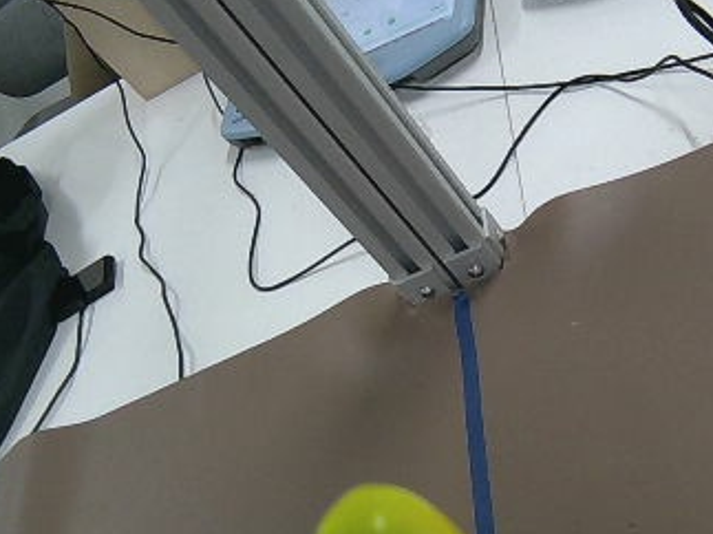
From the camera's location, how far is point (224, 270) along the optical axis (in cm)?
97.1

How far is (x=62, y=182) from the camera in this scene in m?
1.282

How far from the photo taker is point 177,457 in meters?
0.663

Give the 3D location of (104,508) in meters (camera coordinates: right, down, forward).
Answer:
(-0.160, 0.156, 0.675)

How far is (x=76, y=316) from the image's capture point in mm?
1072

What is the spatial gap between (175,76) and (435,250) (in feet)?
2.448

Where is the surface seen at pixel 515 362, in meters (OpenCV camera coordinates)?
(0.086, 0.052, 0.548)

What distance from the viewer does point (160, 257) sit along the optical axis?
1.049 meters

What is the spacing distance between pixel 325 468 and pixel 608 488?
178 mm

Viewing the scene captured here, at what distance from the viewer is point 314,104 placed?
0.514m

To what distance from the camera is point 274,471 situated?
60.6cm

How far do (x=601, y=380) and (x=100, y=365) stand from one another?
0.608m

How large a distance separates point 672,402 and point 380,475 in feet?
0.546

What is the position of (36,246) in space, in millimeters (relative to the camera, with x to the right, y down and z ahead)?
(-343, -22, 1154)

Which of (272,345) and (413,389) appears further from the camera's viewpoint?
(272,345)

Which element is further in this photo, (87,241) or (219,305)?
(87,241)

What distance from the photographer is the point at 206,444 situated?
657 mm

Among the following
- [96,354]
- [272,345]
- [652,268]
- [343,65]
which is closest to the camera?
[343,65]

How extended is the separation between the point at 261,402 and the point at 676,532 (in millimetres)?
295

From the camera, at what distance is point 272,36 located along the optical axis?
0.486 m

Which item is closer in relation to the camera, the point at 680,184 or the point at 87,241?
the point at 680,184

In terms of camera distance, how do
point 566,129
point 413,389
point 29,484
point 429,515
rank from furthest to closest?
1. point 566,129
2. point 29,484
3. point 413,389
4. point 429,515

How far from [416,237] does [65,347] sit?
57.7 cm
